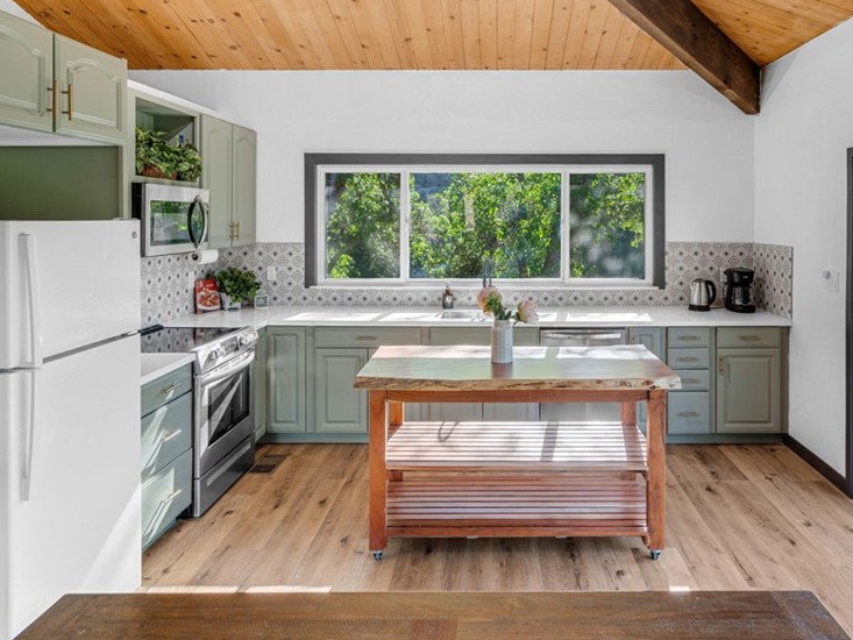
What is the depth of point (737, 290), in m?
5.039
